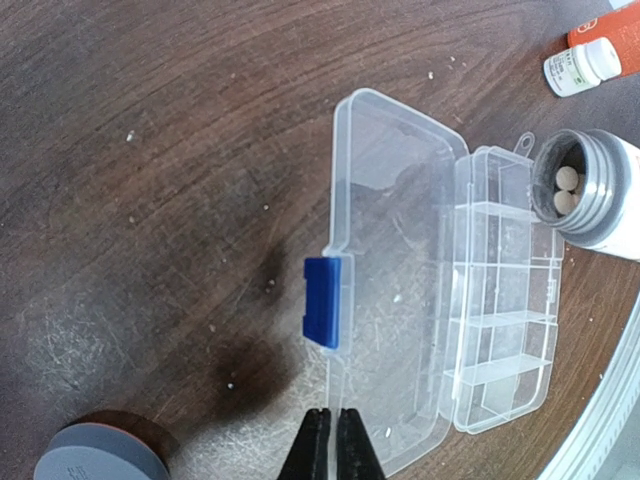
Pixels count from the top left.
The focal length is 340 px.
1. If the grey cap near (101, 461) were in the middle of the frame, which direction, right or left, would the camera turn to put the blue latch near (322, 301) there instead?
Right.
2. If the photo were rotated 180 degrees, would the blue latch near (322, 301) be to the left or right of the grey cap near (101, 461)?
Left.
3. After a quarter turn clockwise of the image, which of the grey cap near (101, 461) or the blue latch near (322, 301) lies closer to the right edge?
The blue latch.
